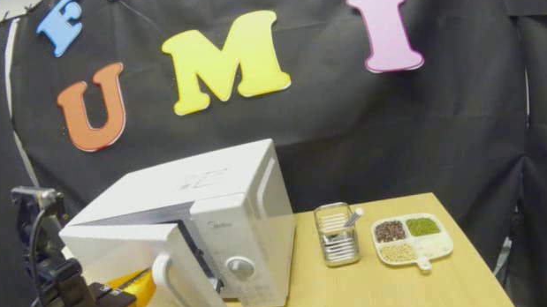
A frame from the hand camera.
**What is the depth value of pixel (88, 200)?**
937 millimeters or so.

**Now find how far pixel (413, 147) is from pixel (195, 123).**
Around 667 millimeters, point to point.

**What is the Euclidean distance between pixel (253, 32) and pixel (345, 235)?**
Just about 692 millimeters.

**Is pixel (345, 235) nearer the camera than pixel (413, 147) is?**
Yes.

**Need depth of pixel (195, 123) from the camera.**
Estimated at 873 millimeters.

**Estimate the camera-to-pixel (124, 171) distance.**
Its depth is about 918 millimeters.

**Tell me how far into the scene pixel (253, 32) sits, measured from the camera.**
Approximately 780 millimeters.

